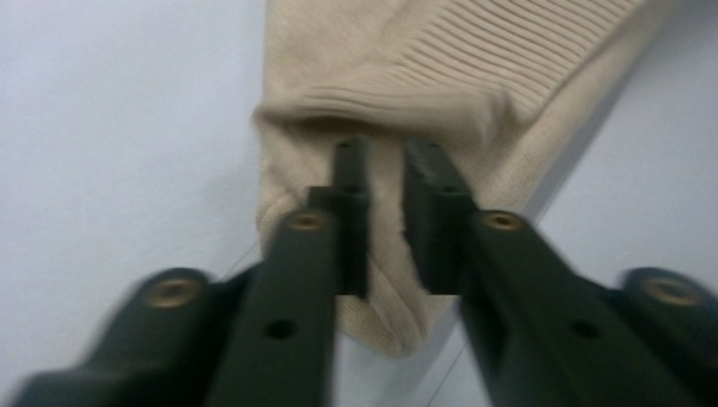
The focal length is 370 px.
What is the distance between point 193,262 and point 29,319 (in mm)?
74

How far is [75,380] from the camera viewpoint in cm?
4.7

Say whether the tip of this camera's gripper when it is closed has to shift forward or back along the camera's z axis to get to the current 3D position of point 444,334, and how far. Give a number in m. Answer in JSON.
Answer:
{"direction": "forward", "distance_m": 0.026}

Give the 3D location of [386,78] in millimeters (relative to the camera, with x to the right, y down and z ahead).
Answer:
(13, -57, 167)

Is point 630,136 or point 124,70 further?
point 124,70

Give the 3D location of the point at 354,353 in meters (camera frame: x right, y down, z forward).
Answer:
(-0.002, 0.053, 0.130)

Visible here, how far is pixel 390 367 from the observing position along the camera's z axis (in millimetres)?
129

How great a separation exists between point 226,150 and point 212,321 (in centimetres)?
13.0

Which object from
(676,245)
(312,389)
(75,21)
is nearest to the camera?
(312,389)

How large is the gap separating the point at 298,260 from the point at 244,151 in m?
0.121

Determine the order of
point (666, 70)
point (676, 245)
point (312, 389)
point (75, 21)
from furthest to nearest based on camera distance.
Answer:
point (75, 21) → point (666, 70) → point (676, 245) → point (312, 389)

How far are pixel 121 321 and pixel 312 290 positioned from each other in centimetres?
3.2

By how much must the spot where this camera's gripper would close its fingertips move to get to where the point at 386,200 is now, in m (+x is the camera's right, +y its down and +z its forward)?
(0.006, 0.004, 0.038)

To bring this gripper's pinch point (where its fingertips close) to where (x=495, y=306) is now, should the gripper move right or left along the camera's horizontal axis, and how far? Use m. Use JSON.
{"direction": "right", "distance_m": 0.021}

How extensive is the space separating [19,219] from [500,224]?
21.8cm

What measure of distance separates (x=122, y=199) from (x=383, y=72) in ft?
0.450

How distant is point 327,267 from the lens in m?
0.070

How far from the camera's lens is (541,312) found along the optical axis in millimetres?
58

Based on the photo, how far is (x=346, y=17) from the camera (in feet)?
0.608

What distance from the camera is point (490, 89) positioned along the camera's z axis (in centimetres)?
16.1

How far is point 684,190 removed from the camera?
5.87 inches

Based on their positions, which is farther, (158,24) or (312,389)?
(158,24)

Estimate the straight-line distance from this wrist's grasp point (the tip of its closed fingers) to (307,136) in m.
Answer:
0.067

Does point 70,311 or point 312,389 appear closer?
point 312,389

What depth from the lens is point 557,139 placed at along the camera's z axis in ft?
0.524

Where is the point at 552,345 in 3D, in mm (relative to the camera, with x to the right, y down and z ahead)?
(28, 20, 52)

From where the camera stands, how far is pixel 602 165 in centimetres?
15.8
